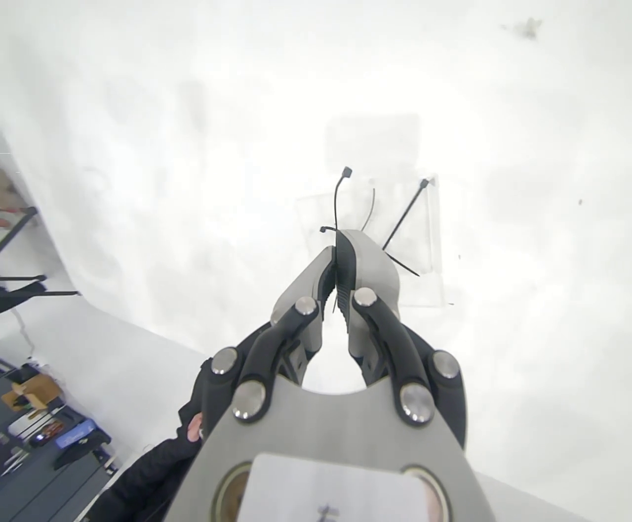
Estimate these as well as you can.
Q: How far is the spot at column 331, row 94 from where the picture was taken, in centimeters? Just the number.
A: 15.6
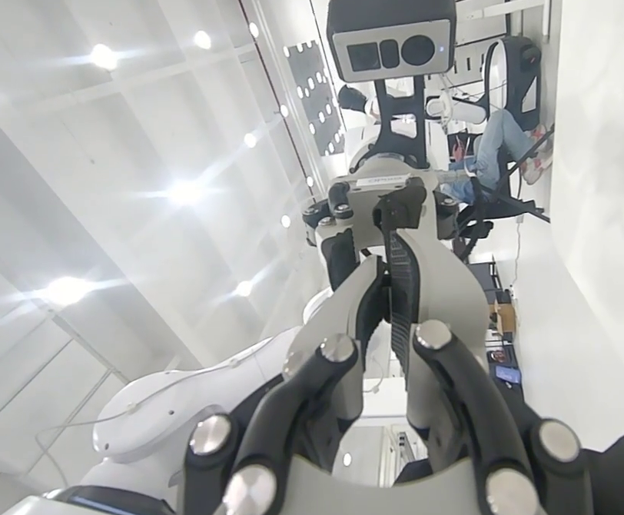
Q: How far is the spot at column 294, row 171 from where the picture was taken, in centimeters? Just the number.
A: 649.2
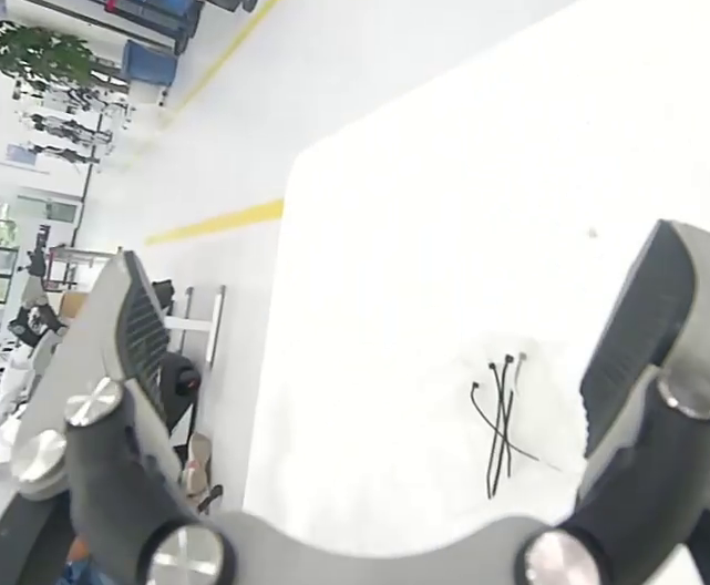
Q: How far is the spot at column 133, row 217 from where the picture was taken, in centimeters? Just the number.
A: 600.5
